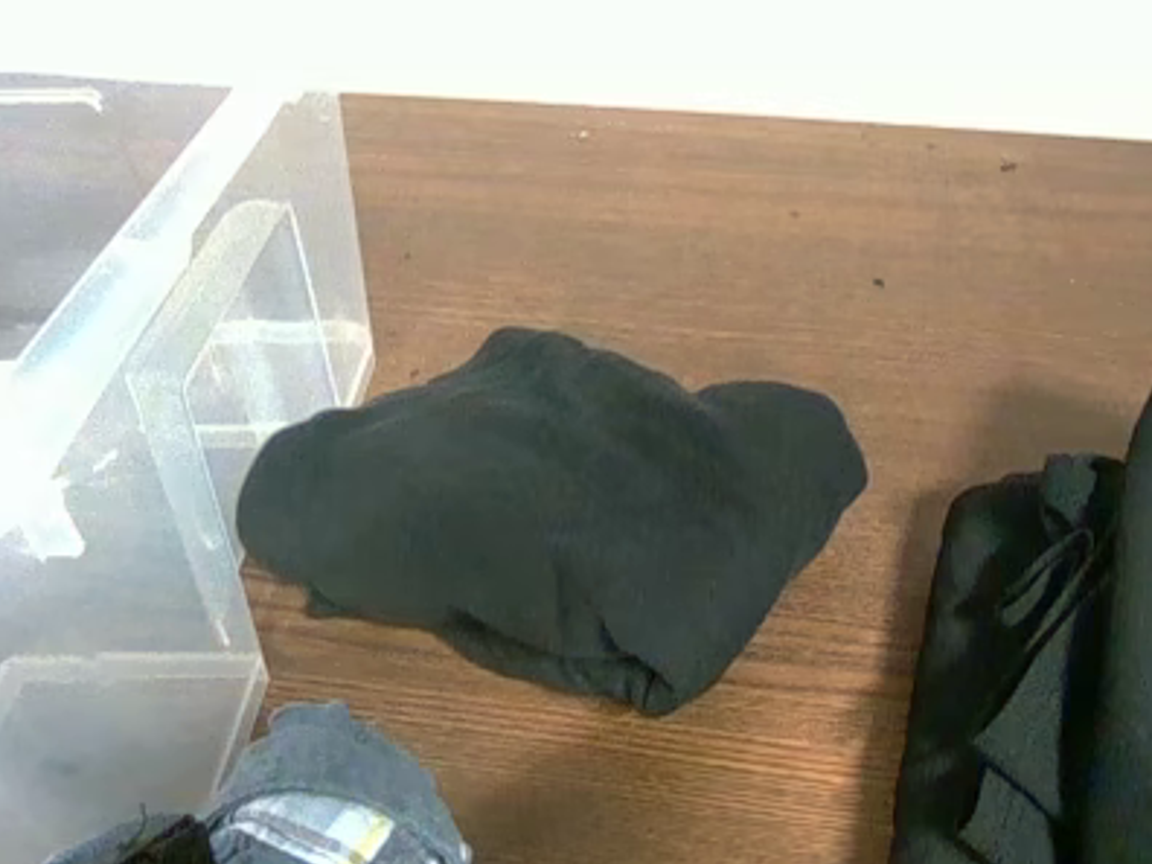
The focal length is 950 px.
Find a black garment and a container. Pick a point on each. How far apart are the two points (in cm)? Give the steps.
Black garment: pixel (562, 510), depth ~ 26.9 cm
Container: pixel (7, 673), depth ~ 17.5 cm
Gap in the image plane ~ 9.9 cm
Depth gap = 26.9 - 17.5 = 9.4 cm
Total distance = sqrt(gap in the image plane**2 + depth gap**2) = sqrt(9.9**2 + 9.4**2) = 13.7 cm
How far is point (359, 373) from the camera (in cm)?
36.0
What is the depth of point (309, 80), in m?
0.26
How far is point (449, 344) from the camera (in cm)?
39.7
